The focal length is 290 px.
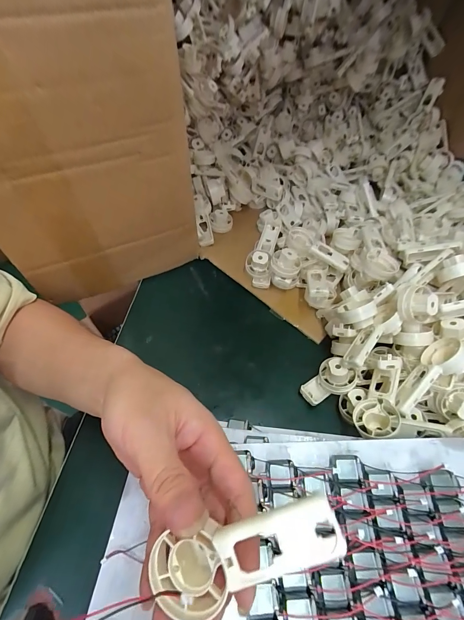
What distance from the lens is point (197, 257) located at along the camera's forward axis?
43.6 cm

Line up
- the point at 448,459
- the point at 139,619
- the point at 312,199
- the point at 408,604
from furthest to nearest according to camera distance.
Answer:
1. the point at 312,199
2. the point at 448,459
3. the point at 139,619
4. the point at 408,604

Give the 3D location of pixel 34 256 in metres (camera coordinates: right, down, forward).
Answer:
(-0.208, -0.057, 0.303)

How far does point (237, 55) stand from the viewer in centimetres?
51.6

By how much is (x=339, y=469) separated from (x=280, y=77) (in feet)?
2.24

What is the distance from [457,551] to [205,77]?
2.212 feet

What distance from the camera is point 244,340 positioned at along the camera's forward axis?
14.43 inches

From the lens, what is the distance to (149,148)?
0.28m

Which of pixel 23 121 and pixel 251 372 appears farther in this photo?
pixel 251 372

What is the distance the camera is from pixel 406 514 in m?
0.21

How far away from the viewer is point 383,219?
435 mm

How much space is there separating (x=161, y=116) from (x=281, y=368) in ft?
0.96

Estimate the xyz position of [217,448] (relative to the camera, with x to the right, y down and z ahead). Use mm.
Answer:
(-9, 82, 170)

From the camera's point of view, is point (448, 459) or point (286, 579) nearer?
point (286, 579)

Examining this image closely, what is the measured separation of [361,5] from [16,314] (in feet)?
2.52

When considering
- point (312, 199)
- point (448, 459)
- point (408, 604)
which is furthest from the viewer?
point (312, 199)

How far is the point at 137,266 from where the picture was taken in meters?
0.39

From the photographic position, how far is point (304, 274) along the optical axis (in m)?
0.40

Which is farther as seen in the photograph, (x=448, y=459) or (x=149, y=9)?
(x=448, y=459)

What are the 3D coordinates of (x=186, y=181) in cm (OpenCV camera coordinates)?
(-5.3, -14.8, 33.0)

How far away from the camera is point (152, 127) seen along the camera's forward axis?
269 millimetres

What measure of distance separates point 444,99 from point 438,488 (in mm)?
685

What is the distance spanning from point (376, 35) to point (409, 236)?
1.436 feet
